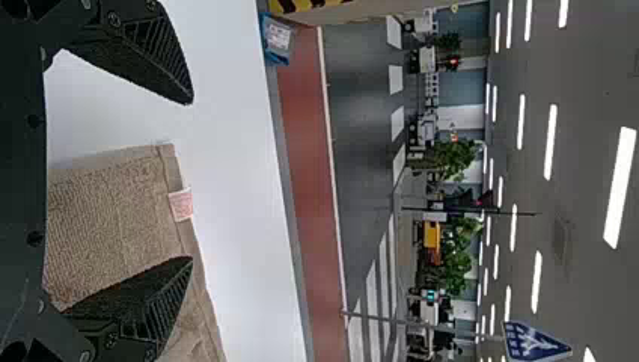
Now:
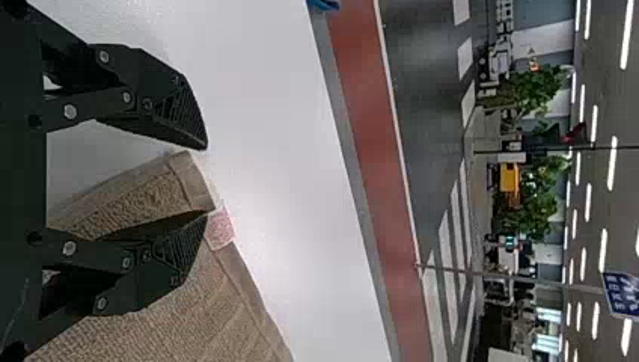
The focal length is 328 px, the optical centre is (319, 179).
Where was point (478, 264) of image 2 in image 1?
[402, 315]
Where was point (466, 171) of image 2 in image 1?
[394, 225]
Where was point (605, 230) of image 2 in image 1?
[509, 287]
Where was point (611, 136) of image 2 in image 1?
[512, 203]
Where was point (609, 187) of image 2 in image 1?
[511, 249]
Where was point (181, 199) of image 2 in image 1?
[161, 177]
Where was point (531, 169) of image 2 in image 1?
[450, 229]
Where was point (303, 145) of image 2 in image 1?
[250, 162]
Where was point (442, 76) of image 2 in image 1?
[376, 137]
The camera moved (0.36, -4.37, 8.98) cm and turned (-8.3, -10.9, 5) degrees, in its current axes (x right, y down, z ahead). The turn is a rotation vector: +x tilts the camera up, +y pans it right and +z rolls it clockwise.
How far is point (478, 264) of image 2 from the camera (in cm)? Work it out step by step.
Same point in image 1: (402, 315)
Lens distortion: small
Corrected for the turn = (402, 315) rotated by (8.3, 10.9, -5) degrees = (477, 259)
Shift in y = 259 - 264 = -5 px, too small to triangulate
Estimated depth ≈ 727.3 cm
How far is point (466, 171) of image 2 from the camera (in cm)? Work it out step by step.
Same point in image 1: (394, 225)
Lens distortion: small
Corrected for the turn = (394, 225) rotated by (8.3, 10.9, -5) degrees = (464, 169)
Shift in x = 464 - 466 = -2 px, too small to triangulate
Estimated depth ≈ 628.2 cm
